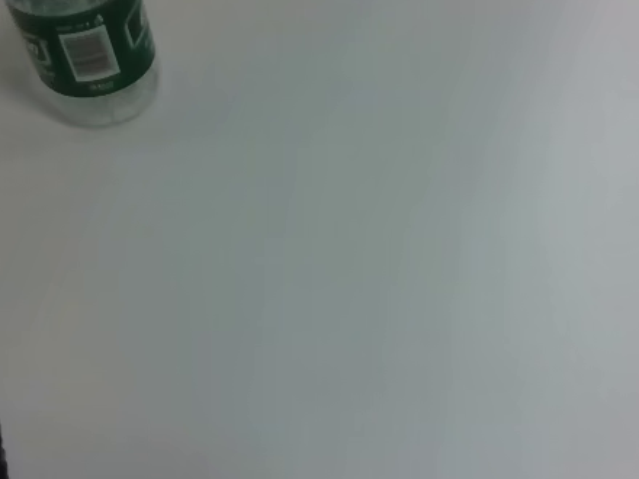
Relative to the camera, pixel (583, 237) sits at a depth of 39 cm.
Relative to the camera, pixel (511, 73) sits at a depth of 46 cm.
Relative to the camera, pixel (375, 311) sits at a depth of 38 cm.
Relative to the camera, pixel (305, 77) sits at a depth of 46 cm.
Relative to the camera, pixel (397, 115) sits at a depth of 44 cm.
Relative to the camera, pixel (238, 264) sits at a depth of 39 cm.
